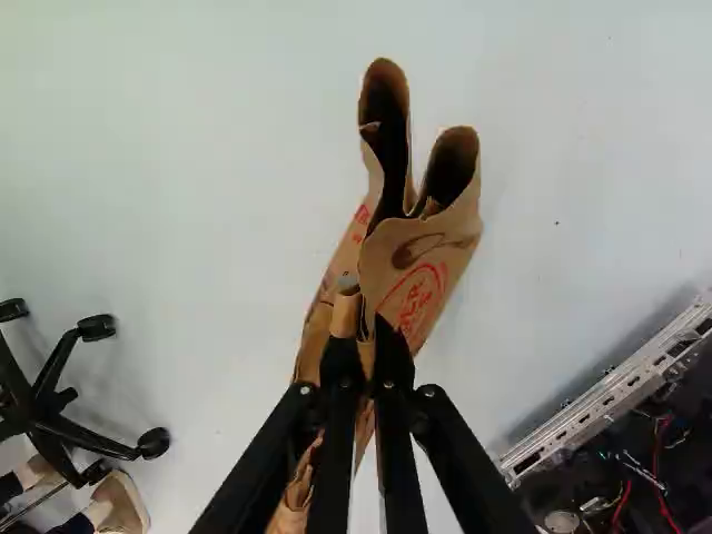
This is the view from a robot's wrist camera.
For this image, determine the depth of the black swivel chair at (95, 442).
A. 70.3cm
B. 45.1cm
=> A
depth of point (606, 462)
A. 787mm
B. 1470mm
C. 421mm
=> C
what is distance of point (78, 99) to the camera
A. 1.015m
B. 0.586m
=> B
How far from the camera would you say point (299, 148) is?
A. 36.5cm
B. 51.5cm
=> B
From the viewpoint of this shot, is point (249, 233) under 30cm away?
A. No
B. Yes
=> A
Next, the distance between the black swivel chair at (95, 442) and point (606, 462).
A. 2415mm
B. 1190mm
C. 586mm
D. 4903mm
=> B
